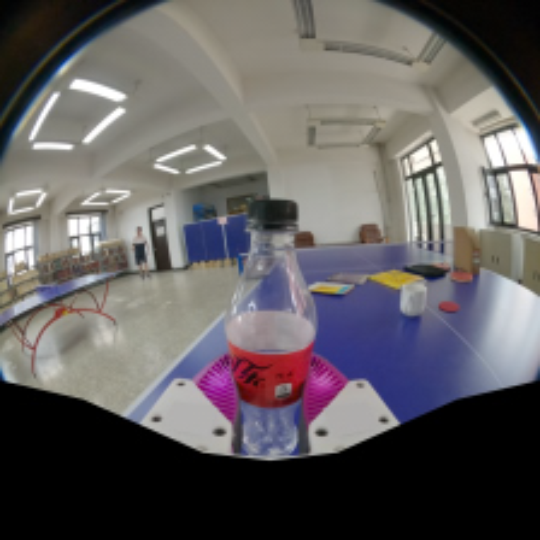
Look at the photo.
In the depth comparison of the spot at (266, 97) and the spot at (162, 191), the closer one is the spot at (266, 97).
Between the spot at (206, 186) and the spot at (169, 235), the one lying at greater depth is the spot at (206, 186).
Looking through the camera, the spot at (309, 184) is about six hundred twenty-one centimetres away.
